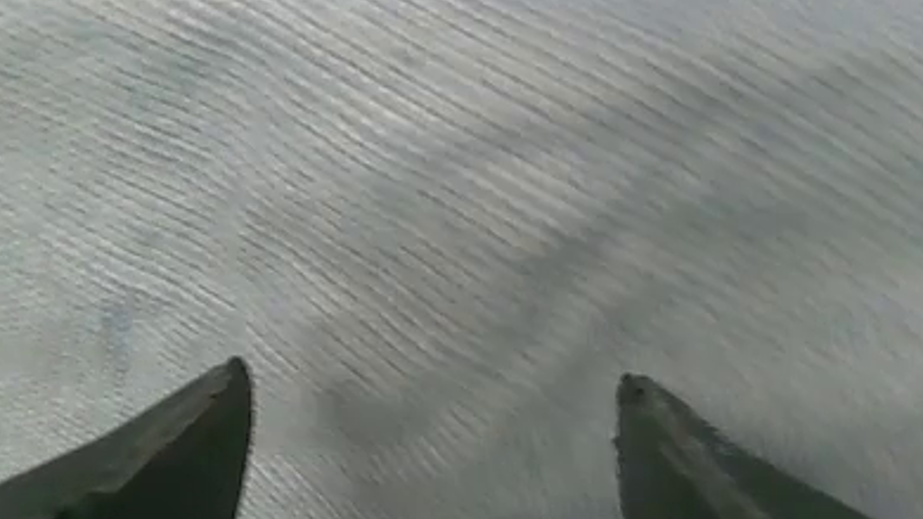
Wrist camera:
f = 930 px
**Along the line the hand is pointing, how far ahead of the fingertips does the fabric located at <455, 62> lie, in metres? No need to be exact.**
0.05 m

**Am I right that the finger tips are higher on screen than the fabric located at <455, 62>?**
no

